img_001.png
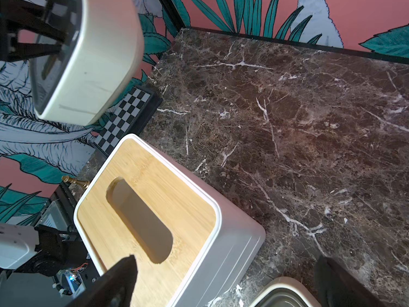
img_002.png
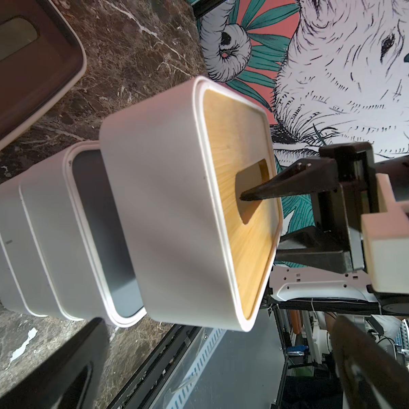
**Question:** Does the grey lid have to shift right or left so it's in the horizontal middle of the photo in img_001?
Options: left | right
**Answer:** left

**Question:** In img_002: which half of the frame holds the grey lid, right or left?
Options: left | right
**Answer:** left

